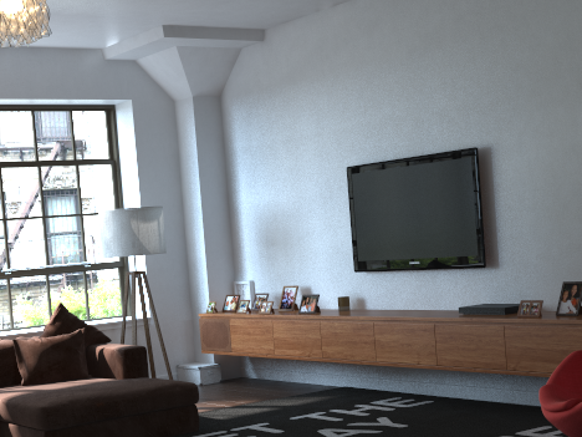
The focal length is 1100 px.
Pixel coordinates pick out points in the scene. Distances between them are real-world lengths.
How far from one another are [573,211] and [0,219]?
4.77 metres

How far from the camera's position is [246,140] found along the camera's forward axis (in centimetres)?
973

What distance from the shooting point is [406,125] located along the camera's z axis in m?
8.20

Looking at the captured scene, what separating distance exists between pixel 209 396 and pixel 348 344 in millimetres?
1410

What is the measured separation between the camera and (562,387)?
554cm

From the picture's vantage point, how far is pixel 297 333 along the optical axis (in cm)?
857

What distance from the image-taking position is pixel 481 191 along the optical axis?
7.66 meters

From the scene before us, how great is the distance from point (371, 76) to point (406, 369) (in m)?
2.21

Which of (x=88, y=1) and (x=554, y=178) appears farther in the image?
(x=88, y=1)

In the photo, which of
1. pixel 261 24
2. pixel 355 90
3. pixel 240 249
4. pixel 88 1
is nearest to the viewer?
pixel 88 1

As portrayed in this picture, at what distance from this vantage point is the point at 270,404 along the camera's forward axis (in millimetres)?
8187

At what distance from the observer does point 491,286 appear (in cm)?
763

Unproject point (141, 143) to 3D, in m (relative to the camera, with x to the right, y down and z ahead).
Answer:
(-1.34, -0.66, 9.81)

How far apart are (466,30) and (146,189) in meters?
3.40

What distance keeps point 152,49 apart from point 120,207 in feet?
5.01

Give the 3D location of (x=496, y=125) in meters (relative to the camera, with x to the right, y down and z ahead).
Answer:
(1.36, -0.61, 7.54)

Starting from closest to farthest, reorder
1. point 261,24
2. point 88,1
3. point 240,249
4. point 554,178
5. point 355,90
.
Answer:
point 554,178 < point 88,1 < point 355,90 < point 261,24 < point 240,249

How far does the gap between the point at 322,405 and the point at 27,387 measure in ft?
6.94

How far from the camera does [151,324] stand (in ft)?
32.0

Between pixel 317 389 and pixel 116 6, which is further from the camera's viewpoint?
pixel 317 389

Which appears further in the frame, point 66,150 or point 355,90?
point 66,150

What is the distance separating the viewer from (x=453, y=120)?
7.84 m

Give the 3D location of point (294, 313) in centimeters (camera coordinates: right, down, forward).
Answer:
(2, 76, 883)
